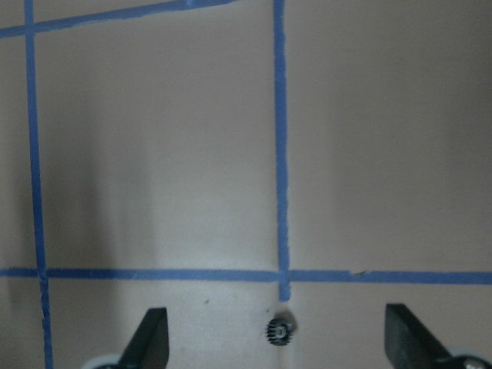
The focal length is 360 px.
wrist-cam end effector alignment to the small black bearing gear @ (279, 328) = Right 1.5 cm, down 8.2 cm.
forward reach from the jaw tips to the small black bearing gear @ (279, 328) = 14.0 cm.
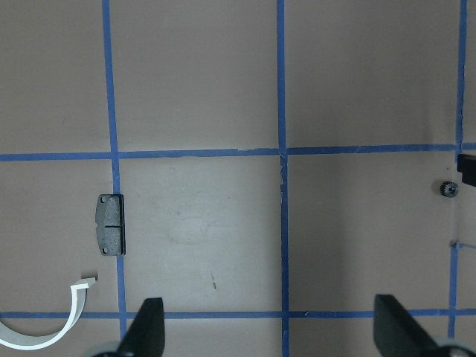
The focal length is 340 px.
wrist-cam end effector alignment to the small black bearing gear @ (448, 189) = Right 27.6 cm, up 0.8 cm.
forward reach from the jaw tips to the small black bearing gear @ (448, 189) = 32.5 cm.
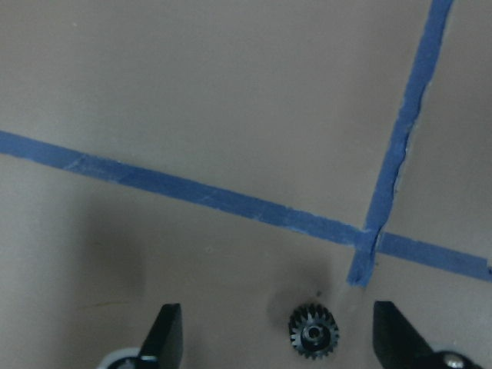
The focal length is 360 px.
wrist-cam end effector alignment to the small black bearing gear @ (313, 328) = Right 1.7 cm, down 0.7 cm.
